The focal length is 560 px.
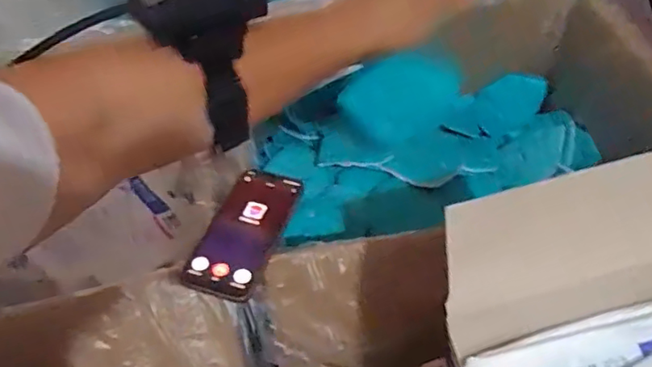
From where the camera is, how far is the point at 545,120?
1.008m

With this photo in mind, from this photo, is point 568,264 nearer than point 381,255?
Yes

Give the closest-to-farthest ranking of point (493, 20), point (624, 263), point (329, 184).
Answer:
1. point (624, 263)
2. point (329, 184)
3. point (493, 20)

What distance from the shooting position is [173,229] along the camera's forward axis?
0.709 m

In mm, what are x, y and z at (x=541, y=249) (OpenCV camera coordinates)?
(144, 44, 372)

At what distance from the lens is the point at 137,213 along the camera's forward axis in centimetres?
69.1

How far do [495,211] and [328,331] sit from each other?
289 millimetres

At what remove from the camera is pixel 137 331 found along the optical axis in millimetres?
544

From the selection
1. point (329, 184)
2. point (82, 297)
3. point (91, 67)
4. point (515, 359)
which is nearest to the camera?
point (91, 67)

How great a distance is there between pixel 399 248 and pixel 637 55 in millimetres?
625

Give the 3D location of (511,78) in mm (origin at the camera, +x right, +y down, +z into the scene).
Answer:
(329, -186, 988)

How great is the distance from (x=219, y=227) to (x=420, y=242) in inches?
8.22

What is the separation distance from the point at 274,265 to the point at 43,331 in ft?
0.732

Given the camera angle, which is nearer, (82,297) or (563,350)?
(563,350)

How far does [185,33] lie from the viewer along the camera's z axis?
0.299 metres

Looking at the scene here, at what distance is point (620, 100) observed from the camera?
95.9cm

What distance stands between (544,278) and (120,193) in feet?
1.657

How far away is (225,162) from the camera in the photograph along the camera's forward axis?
62.6cm

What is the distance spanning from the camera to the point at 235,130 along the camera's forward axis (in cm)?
34.3

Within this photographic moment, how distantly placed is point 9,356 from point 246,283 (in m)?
0.228

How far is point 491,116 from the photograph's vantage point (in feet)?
3.356

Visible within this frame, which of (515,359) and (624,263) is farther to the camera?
(515,359)

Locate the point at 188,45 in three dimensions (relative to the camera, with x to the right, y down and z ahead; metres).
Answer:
(-0.075, -0.075, 0.305)
